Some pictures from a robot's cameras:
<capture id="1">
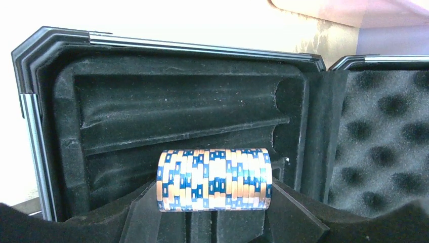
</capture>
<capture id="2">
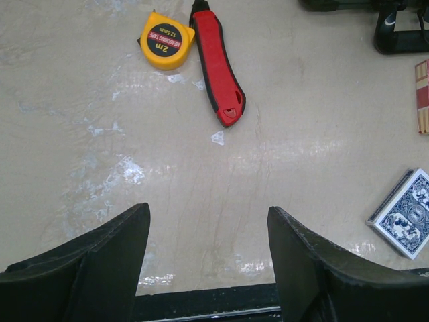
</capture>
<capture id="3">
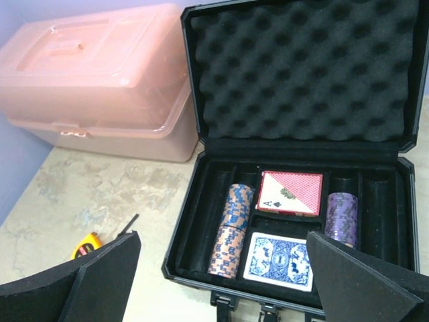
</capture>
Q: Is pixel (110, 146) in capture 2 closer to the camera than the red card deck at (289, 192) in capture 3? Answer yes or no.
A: yes
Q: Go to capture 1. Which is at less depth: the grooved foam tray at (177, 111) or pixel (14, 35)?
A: pixel (14, 35)
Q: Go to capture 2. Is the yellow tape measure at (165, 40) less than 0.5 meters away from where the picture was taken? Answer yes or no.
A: yes
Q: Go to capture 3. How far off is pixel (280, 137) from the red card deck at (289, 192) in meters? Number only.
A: 0.088
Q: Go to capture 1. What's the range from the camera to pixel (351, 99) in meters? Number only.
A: 0.204
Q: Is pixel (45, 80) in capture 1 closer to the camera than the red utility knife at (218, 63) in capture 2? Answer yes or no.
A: yes
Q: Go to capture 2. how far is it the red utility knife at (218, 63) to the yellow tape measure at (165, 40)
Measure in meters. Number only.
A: 0.066
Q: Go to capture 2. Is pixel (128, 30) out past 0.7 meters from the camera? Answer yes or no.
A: no
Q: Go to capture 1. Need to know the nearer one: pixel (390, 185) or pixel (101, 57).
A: pixel (101, 57)
